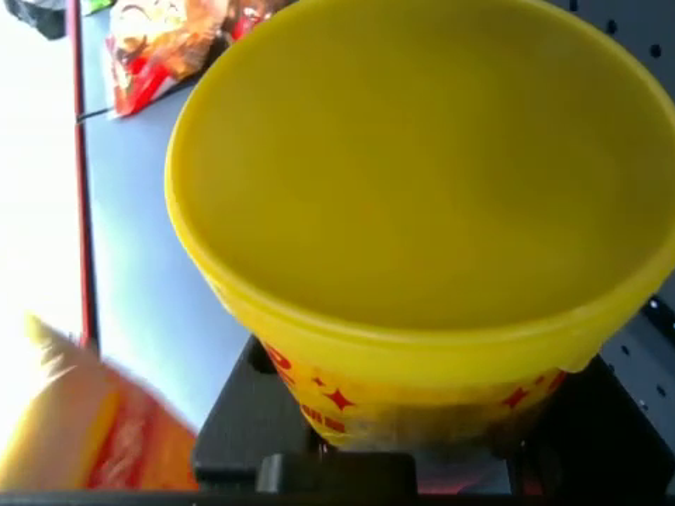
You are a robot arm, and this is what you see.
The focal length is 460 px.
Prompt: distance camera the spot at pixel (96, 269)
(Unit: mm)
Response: 376 millimeters

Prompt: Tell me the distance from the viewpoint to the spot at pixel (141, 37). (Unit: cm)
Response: 47.2 centimeters

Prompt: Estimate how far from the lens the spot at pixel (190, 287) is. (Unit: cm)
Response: 35.5 centimeters

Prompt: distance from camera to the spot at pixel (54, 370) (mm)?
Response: 87 millimeters

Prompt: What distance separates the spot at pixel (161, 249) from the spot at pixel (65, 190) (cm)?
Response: 13.4 centimeters

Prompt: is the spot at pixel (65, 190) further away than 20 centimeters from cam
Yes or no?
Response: yes

